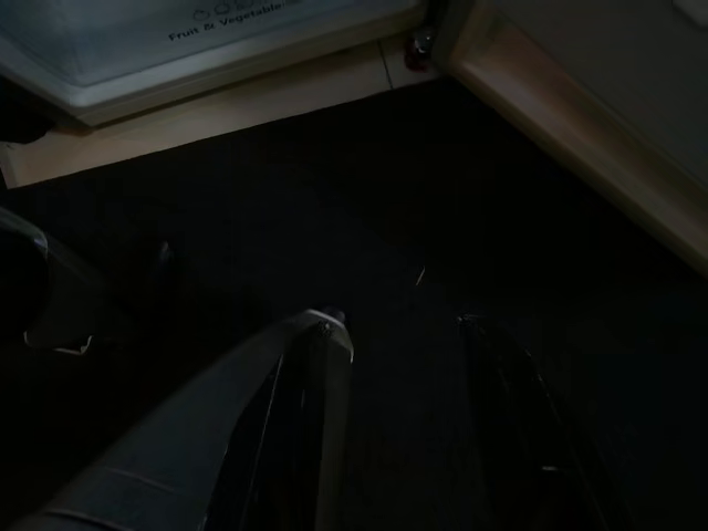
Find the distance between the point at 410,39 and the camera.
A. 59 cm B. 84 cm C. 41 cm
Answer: A
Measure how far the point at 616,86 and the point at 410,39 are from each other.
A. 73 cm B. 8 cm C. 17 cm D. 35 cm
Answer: D
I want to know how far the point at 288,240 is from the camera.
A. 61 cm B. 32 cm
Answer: A
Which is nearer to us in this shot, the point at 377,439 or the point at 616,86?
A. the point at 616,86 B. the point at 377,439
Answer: A
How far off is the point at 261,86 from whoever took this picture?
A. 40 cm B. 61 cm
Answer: B
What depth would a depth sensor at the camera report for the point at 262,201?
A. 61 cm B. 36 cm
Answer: A
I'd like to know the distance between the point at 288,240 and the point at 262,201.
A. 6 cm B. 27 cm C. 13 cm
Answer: A
